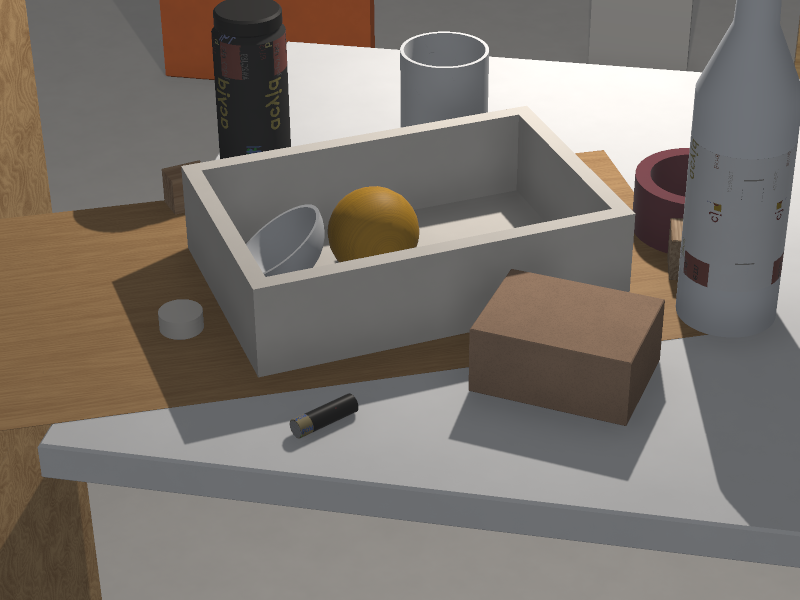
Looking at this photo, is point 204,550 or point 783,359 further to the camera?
point 204,550

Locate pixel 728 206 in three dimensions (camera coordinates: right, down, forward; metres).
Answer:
(0.235, -0.067, 1.261)

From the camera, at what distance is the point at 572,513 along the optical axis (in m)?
1.152

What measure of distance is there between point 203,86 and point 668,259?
2.357 meters

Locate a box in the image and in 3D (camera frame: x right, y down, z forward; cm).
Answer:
(566, 346), at (11.5, 3.2, 121.3)

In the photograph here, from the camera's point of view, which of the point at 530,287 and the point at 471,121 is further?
the point at 471,121

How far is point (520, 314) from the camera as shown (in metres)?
1.248

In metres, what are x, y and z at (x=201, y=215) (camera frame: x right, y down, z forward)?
(-0.153, -0.065, 1.359)

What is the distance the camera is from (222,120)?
1.509 meters

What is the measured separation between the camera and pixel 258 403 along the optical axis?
4.104ft

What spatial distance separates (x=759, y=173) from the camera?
1.244 metres

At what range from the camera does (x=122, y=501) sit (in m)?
2.480

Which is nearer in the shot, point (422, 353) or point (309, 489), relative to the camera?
point (309, 489)

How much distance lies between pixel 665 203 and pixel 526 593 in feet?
3.349

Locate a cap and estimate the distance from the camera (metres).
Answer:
(181, 319), 1.316 metres

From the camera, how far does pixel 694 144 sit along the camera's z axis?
126.5 cm

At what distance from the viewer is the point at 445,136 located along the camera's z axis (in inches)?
57.31

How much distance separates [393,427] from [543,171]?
318 millimetres
